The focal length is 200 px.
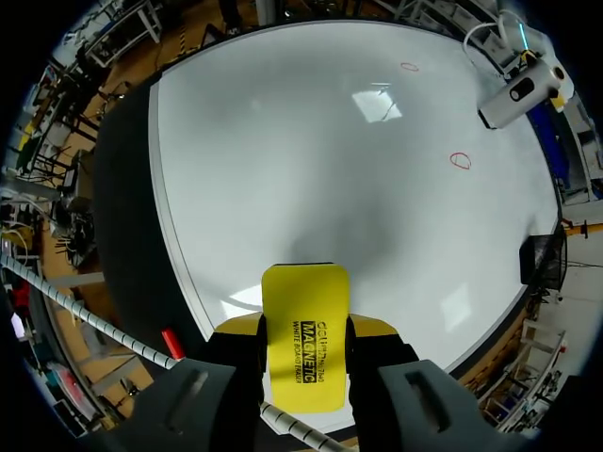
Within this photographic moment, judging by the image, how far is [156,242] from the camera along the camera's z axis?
0.555 ft

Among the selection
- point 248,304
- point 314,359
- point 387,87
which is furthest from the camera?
point 387,87

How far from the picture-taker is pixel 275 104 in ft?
0.59

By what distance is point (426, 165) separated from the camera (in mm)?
183

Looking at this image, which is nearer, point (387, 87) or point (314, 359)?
point (314, 359)

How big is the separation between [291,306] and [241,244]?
9.6 centimetres

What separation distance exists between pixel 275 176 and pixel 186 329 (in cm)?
18.6

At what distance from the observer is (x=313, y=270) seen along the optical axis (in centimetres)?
9.9

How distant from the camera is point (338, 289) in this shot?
0.318 feet

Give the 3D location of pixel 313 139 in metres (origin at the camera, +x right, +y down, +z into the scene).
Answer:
(0.007, -0.088, 0.179)

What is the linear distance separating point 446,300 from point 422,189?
0.422 ft

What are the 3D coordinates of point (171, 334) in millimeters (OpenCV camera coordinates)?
(-151, 118, 163)

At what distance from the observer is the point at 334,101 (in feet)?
0.60

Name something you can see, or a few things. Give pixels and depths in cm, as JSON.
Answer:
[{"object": "flat yellow rectangular eraser", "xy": [304, 311], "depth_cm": 9.3}]

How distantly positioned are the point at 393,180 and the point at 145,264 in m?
0.28

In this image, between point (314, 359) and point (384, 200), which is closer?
point (314, 359)

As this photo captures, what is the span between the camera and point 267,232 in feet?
0.57

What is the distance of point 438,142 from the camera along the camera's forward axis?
0.610 ft
